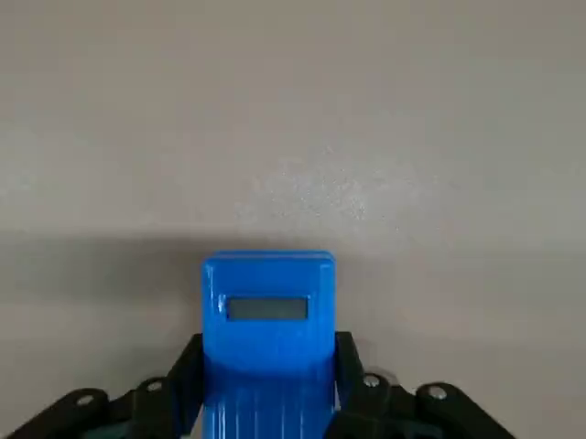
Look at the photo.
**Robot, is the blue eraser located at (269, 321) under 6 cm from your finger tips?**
Yes

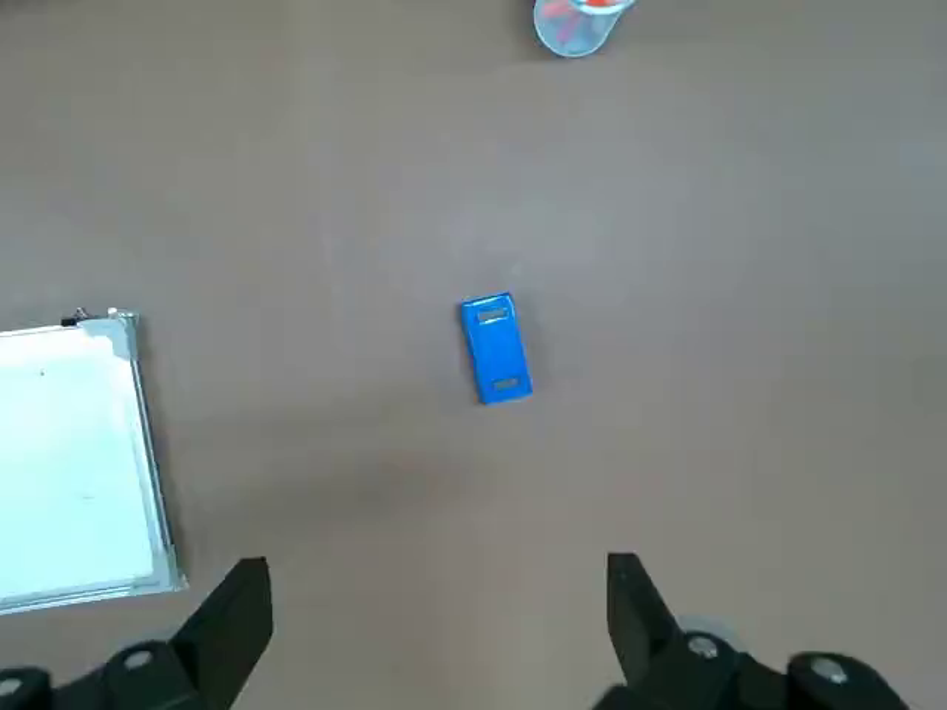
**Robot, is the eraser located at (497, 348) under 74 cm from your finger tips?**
Yes

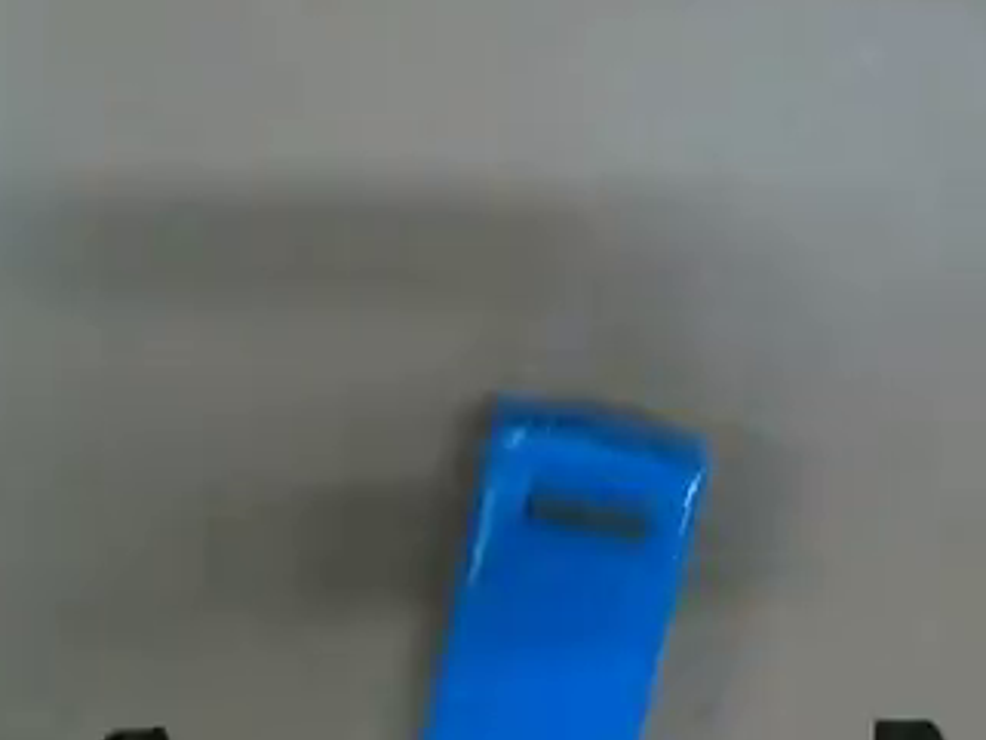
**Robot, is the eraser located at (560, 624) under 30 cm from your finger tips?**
Yes

